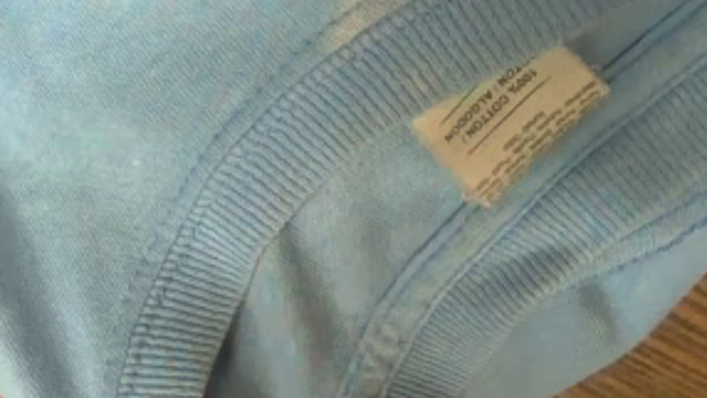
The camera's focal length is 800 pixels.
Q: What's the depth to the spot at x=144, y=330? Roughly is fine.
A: Maybe 15 cm.
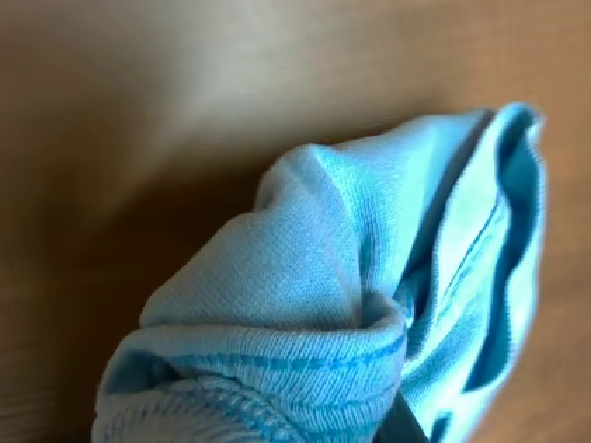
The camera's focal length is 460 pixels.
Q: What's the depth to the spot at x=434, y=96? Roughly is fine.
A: Maybe 21 cm.
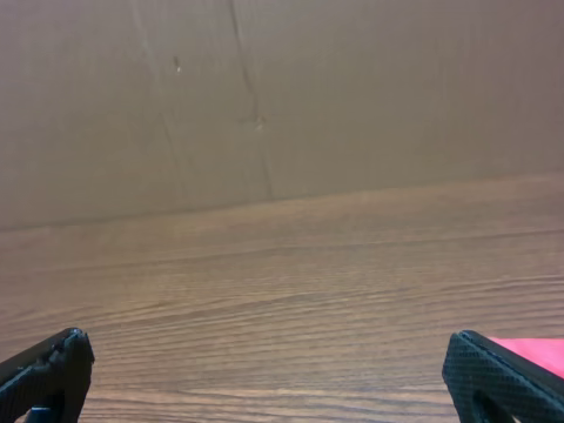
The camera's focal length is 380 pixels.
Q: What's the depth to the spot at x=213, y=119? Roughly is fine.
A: Maybe 60 cm.
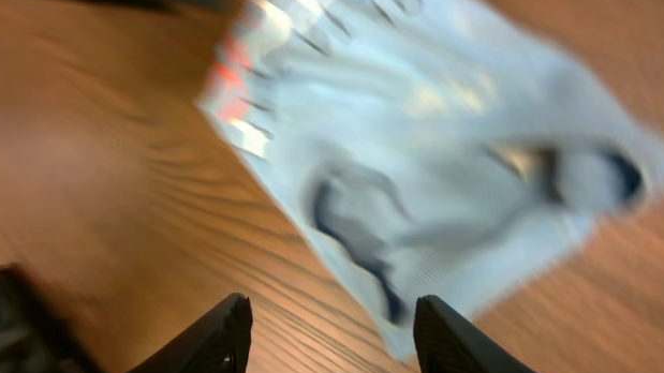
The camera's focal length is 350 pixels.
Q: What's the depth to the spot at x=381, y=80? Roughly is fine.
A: Maybe 22 cm.
